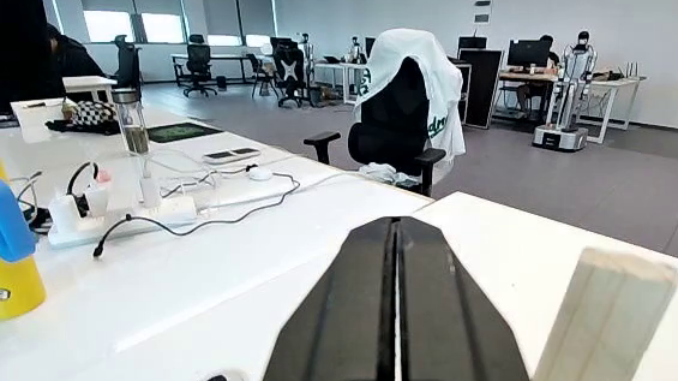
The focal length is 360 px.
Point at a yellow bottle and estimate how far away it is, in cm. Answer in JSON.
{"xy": [22, 291], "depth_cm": 40.7}
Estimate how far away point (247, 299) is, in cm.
44.9
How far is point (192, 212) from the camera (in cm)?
64.9
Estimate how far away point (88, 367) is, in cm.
35.0
